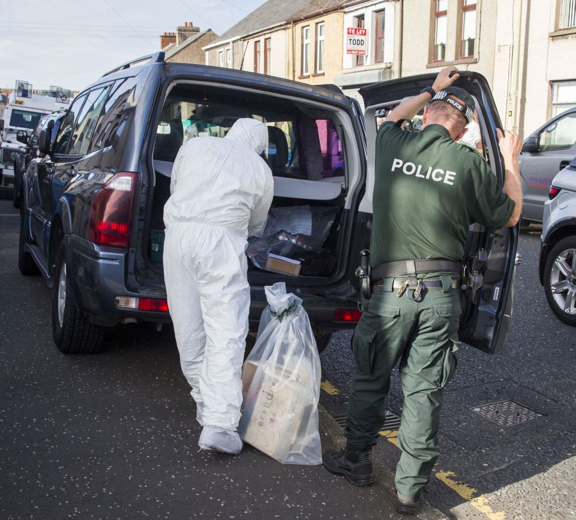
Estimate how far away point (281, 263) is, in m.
4.555
